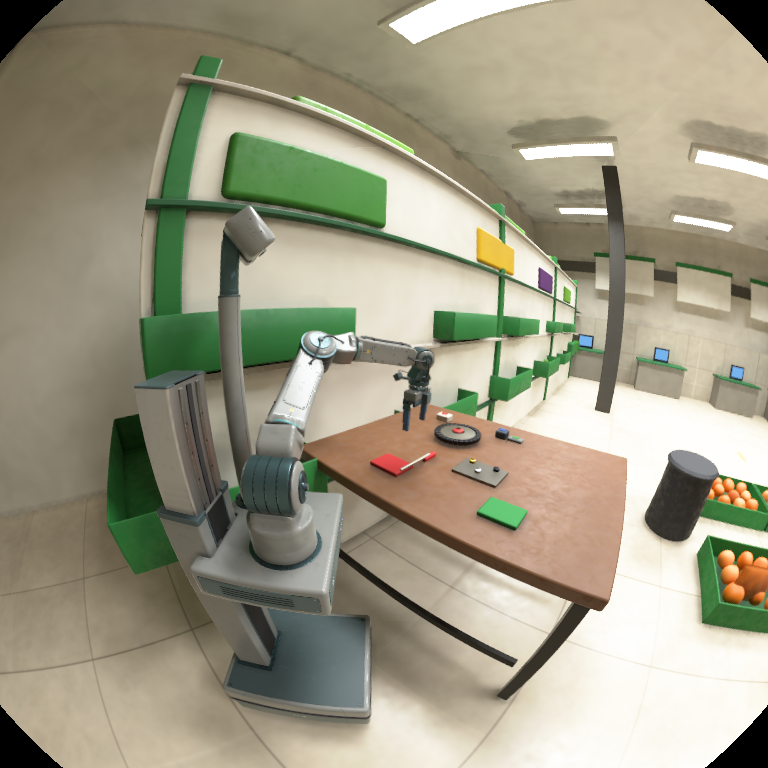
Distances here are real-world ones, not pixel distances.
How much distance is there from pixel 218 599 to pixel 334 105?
13.778 ft

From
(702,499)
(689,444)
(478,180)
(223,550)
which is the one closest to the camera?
(223,550)

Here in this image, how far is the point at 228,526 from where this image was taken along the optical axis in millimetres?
599

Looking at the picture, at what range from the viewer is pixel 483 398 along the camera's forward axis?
2.689 m

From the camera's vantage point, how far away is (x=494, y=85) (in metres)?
2.218

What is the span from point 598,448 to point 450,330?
2.561 m

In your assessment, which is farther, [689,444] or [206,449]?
[689,444]

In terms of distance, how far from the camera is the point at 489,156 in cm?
417.0

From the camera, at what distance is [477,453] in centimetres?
117.8

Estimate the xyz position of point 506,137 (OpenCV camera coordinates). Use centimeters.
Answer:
(196.4, -395.2, 341.6)

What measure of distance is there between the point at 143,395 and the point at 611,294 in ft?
17.516

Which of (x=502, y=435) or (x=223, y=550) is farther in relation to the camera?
(x=502, y=435)

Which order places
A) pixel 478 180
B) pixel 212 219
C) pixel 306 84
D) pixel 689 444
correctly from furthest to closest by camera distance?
pixel 478 180 → pixel 689 444 → pixel 306 84 → pixel 212 219

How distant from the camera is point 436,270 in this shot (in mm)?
1809

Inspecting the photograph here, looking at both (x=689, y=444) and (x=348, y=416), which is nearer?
(x=348, y=416)

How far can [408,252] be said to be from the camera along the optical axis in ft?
5.219

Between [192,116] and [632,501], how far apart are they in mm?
3603

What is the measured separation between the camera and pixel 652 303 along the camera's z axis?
5.576m

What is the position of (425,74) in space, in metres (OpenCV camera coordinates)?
(0.494, -3.687, 2.210)

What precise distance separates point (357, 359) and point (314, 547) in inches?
20.17

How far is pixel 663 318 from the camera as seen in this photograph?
17.781 feet

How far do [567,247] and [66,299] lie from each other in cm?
1008.5

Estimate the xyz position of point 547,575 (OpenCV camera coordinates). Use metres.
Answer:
(0.383, 0.448, 0.535)
